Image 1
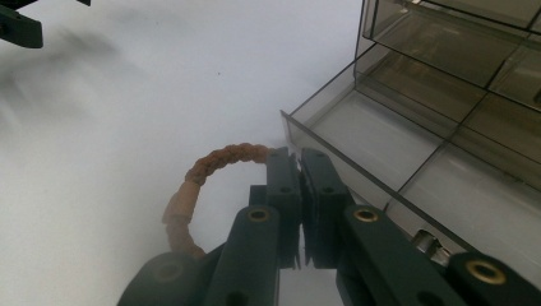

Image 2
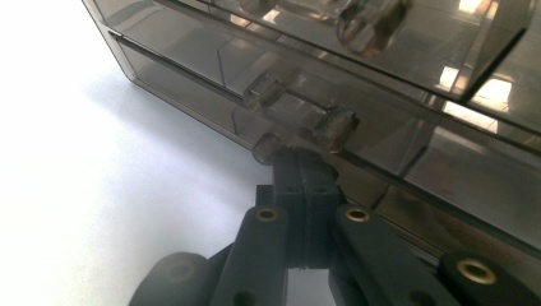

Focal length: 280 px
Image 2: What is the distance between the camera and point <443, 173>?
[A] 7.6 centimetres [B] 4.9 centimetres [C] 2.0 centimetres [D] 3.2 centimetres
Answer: [A]
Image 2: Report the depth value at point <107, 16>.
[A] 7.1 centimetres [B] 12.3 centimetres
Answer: [B]
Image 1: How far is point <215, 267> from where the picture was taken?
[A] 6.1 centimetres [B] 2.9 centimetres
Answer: [A]
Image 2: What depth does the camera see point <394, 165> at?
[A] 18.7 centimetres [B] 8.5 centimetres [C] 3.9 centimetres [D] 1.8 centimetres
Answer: [B]
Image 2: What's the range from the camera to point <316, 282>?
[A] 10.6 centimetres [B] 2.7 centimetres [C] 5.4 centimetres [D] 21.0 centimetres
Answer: [A]
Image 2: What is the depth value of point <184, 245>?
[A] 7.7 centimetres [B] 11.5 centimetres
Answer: [B]
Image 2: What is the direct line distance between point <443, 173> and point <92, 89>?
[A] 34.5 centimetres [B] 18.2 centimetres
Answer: [B]
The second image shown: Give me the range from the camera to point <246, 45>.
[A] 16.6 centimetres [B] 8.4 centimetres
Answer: [B]
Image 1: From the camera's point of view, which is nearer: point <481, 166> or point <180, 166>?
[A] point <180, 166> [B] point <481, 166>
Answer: [B]
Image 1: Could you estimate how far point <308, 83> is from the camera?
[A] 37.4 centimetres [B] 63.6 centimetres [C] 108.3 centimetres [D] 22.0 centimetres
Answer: [D]
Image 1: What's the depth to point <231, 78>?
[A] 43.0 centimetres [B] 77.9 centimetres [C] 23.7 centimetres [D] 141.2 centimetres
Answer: [C]
